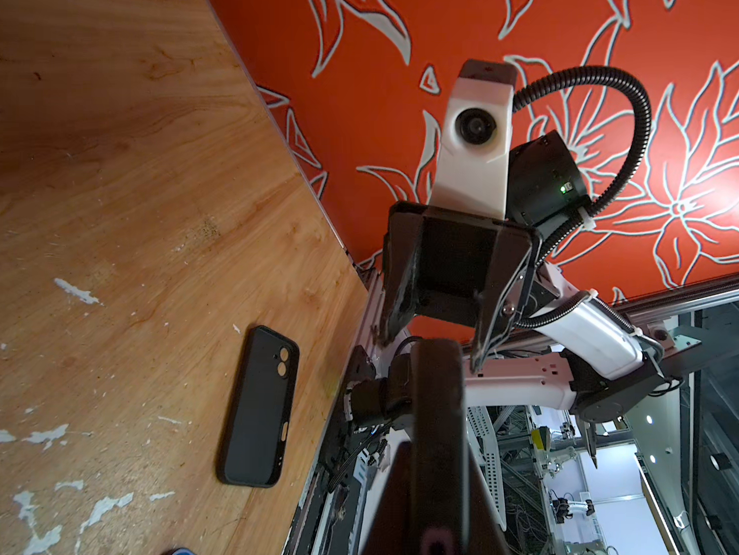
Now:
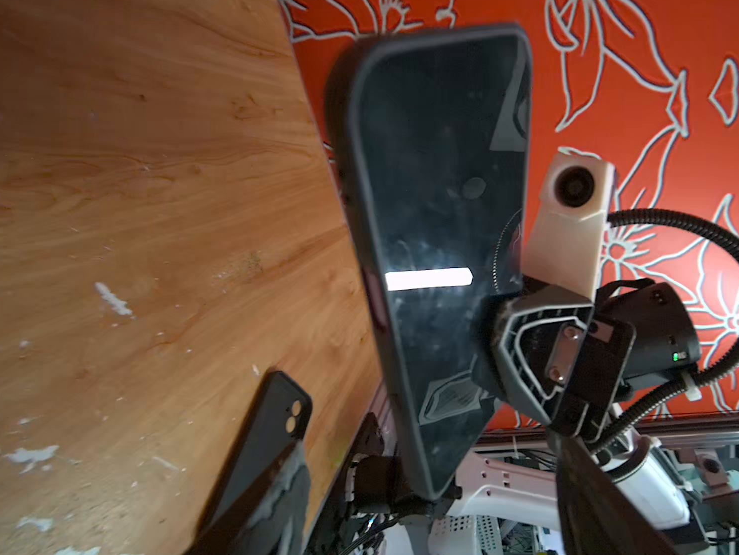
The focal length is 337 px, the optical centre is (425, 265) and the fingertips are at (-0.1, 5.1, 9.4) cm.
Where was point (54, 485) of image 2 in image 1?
[76, 454]
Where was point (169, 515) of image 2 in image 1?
[187, 459]
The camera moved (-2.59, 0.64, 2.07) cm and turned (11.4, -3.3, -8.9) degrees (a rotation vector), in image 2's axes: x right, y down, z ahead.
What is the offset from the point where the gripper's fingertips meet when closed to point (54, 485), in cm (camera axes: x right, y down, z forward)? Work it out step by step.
Same point in image 1: (76, 454)
Lens distortion: small, but non-square pixels can throw off triangulation
Depth ≈ 19.3 cm
Right of the camera ≈ -21.3 cm
Down from the camera ≈ 11.8 cm
From the fingertips = (right, down, depth) - fingertips = (-21.3, 11.8, 19.3) - (-0.1, 5.1, 9.4) = (-21.2, 6.7, 9.9) cm
Between the fingers? no
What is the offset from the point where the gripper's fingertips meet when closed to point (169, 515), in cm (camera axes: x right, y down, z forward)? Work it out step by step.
Same point in image 1: (187, 459)
Lens distortion: small, but non-square pixels can throw off triangulation
Depth ≈ 24.6 cm
Right of the camera ≈ -18.8 cm
Down from the camera ≈ 17.1 cm
From the fingertips = (right, down, depth) - fingertips = (-18.8, 17.1, 24.6) - (-0.1, 5.1, 9.4) = (-18.7, 12.0, 15.2) cm
Between the fingers? no
